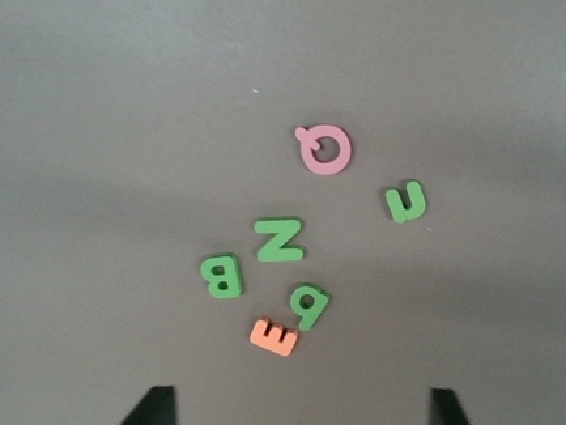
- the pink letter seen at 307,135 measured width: 3.2 cm
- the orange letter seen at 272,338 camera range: 37.1 cm
